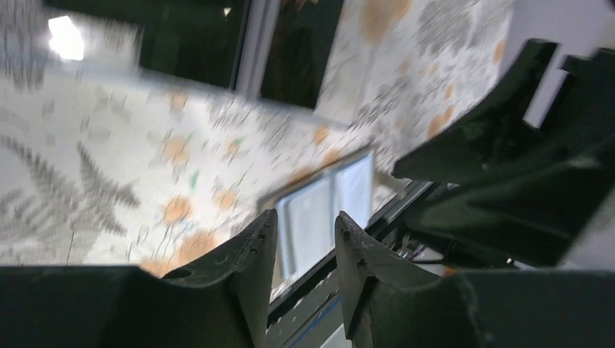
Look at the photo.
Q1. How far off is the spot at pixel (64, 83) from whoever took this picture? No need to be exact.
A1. 0.15 m.

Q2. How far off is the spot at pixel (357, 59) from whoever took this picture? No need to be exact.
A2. 0.29 m.

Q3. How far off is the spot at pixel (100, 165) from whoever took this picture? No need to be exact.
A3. 0.17 m.

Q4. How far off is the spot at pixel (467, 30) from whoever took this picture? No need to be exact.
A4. 0.42 m.

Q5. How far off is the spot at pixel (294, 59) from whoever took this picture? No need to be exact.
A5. 0.20 m.

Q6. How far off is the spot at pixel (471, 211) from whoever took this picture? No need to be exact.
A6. 0.16 m.

